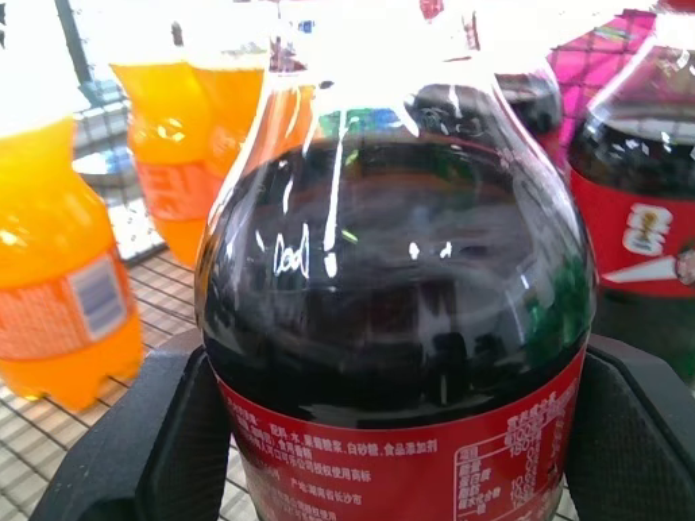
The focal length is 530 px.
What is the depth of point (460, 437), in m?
0.061
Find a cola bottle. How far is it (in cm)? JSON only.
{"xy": [386, 435], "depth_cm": 6.0}
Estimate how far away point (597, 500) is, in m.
0.075
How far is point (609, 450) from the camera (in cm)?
7.3
